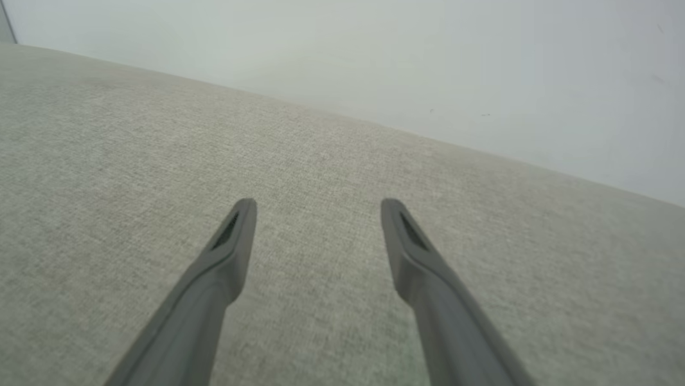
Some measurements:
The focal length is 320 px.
Q1. What's the camera's distance to pixel (641, 8)?
A1. 34.5cm

Q2. From this vantage point, how far off is pixel (365, 321)?
A2. 11.2cm

Q3. Pixel (0, 359) from pixel (365, 321), distance?
A3. 11.3cm

Q4. which of pixel (385, 7) and pixel (208, 104) does the camera see from farther away
A4. pixel (385, 7)

Q5. Which is nearer to the camera, would you say: pixel (499, 243) or pixel (0, 359)?
A5. pixel (0, 359)

Q6. Please report the distance between the lens and pixel (425, 285).
A6. 7.6cm

